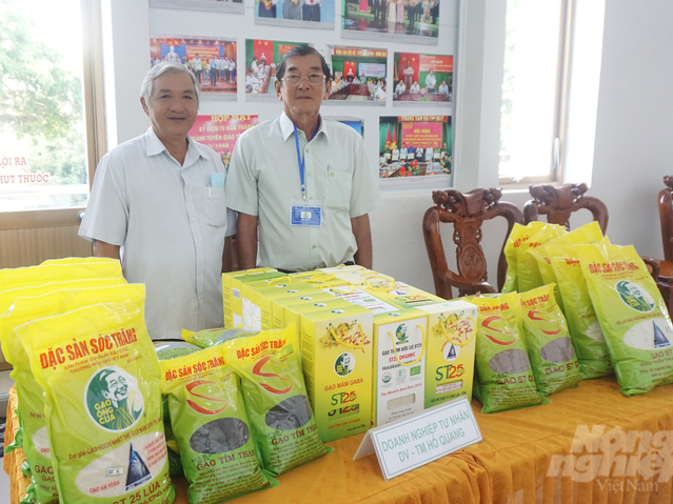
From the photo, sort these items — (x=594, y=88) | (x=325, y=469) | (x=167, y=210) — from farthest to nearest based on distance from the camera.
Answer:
(x=594, y=88)
(x=167, y=210)
(x=325, y=469)

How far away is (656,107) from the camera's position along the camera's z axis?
4.13 m

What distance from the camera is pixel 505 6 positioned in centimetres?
344

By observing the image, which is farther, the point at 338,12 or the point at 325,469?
the point at 338,12

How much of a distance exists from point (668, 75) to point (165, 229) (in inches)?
160

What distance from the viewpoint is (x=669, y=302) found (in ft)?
11.3

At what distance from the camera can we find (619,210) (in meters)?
4.16

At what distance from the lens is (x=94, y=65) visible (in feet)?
9.39

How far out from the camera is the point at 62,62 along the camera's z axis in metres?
2.86

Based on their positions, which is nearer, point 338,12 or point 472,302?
point 472,302

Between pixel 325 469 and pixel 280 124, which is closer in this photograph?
pixel 325 469

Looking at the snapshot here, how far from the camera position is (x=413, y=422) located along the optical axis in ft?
3.71

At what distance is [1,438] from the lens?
101 inches

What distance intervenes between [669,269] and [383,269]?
201 centimetres

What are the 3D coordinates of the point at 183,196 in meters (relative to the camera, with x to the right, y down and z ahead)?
(-0.52, -0.19, 1.87)

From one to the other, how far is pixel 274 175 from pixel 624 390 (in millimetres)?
1328

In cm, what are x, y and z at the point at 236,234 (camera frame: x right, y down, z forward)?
(-39, -7, 213)

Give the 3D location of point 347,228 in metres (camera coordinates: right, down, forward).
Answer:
(0.04, -0.09, 2.14)

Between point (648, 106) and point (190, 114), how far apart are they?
145 inches

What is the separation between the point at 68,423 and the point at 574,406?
1.14m

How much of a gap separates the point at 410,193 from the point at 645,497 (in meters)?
2.32

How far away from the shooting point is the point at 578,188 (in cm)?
352

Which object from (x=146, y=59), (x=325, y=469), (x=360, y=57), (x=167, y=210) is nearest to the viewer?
(x=325, y=469)
